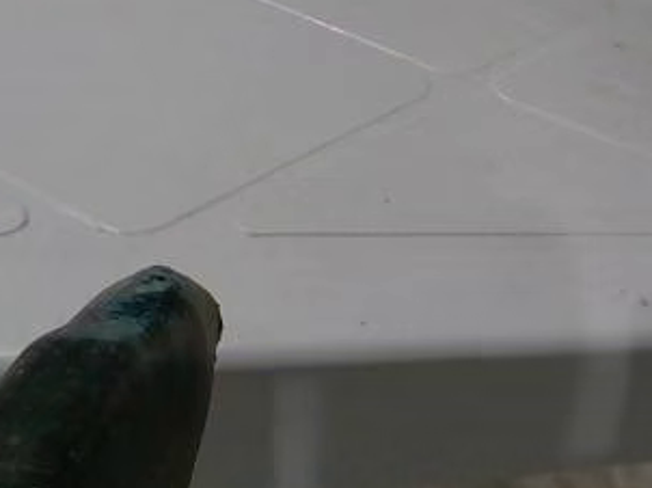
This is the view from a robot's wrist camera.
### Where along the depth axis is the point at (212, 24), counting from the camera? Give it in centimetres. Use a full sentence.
From the lens, the point at (212, 24) is about 31.0 cm away.

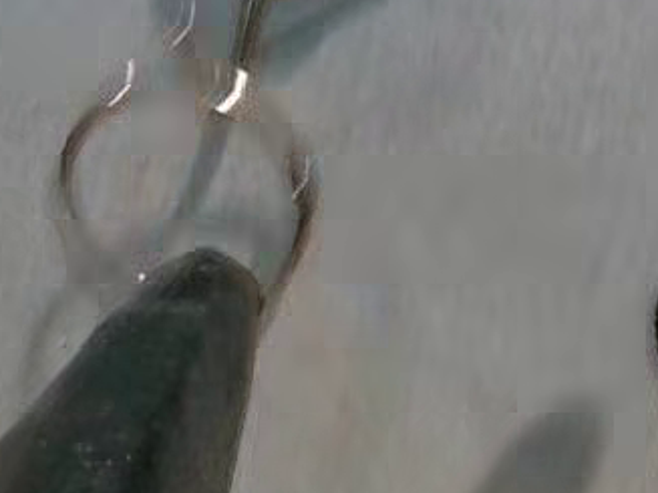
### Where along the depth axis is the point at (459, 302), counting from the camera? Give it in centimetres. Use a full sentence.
From the lens, the point at (459, 302) is about 12.9 cm away.

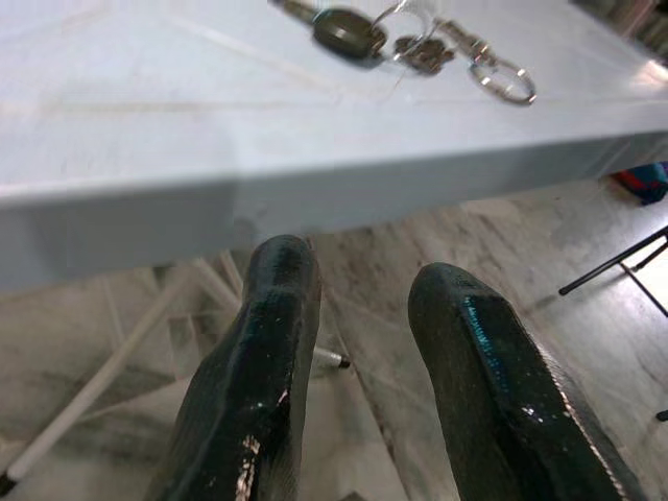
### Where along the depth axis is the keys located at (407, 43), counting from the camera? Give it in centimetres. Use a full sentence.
From the lens, the keys located at (407, 43) is about 29.3 cm away.

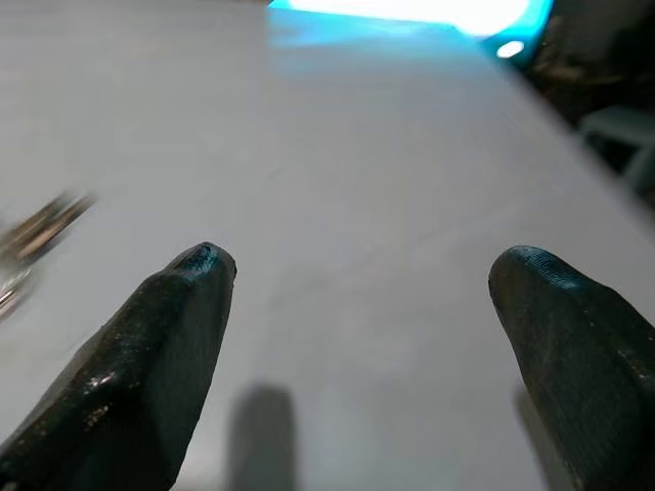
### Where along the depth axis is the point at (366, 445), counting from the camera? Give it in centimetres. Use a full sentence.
From the lens, the point at (366, 445) is about 11.0 cm away.

